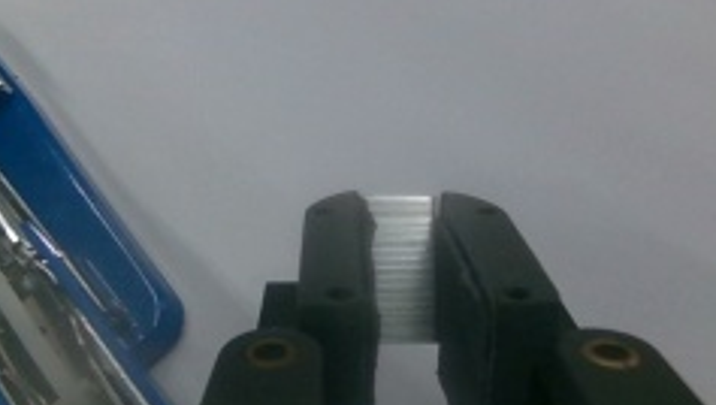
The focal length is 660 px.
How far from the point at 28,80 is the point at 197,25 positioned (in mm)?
54

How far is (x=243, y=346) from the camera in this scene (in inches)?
2.77

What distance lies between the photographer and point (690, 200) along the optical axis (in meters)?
0.164

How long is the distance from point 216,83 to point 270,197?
42 mm

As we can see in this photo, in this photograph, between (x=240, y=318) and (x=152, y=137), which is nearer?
(x=240, y=318)

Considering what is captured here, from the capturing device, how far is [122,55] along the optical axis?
0.646 feet

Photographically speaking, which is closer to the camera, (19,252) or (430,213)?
(430,213)

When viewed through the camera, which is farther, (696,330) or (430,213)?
(696,330)

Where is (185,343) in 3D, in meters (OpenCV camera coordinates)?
(-0.042, 0.034, 0.157)

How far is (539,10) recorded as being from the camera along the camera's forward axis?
0.631 feet

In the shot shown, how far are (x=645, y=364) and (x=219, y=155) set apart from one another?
13.3 cm

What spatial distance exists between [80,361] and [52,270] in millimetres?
22

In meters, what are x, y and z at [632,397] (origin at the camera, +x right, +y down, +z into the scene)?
(0.026, 0.019, 0.063)

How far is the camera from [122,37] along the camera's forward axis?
0.199 meters

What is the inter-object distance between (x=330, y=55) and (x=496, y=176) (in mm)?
60

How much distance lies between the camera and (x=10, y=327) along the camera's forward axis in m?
0.127

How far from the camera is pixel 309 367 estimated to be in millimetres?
67

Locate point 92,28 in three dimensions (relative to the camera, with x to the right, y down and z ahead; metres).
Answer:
(-0.083, -0.054, 0.202)

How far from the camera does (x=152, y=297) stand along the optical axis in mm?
153

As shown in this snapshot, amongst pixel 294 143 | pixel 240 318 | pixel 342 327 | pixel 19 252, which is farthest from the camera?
pixel 294 143

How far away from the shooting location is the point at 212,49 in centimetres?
19.5

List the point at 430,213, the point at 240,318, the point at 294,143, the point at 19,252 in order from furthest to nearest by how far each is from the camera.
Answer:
1. the point at 294,143
2. the point at 240,318
3. the point at 19,252
4. the point at 430,213

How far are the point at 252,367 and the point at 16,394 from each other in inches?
3.11
